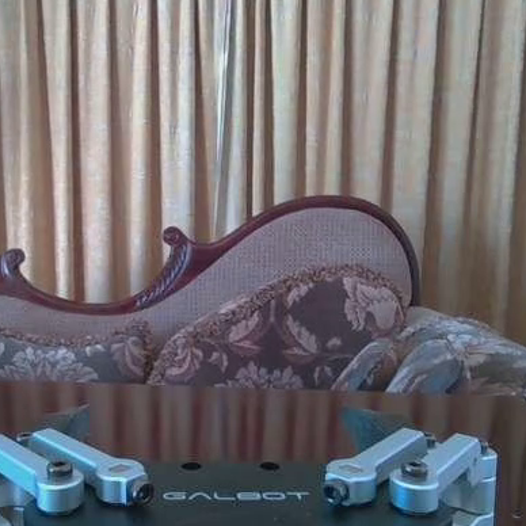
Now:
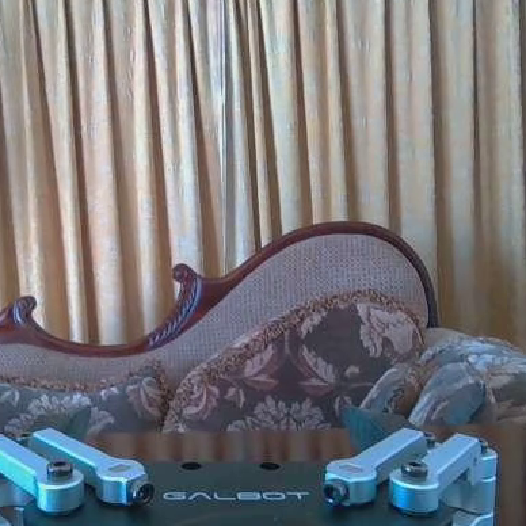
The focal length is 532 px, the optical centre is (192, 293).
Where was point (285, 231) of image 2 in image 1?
[277, 201]
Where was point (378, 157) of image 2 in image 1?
[376, 134]
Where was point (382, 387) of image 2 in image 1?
[363, 359]
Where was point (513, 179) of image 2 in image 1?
[505, 166]
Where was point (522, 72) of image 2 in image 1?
[525, 58]
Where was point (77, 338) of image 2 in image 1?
[63, 294]
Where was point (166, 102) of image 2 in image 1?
[166, 61]
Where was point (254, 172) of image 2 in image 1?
[250, 140]
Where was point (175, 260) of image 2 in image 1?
[166, 223]
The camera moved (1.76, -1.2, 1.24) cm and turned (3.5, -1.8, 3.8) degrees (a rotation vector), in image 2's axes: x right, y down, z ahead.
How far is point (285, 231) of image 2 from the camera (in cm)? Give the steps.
Match in image 1: (277, 201)
Lens distortion: small
Corrected for the turn = (277, 201) rotated by (-3.5, 1.8, -3.8) degrees = (288, 228)
Disparity in x = 288 − 285 = 3 px, too small to triangulate
Estimated depth ≈ 228.8 cm
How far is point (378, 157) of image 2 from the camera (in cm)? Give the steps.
Match in image 1: (376, 134)
Lens distortion: small
Corrected for the turn = (376, 134) rotated by (-3.5, 1.8, -3.8) degrees = (382, 155)
Disparity in x = 382 − 378 = 4 px, too small to triangulate
Estimated depth ≈ 224.8 cm
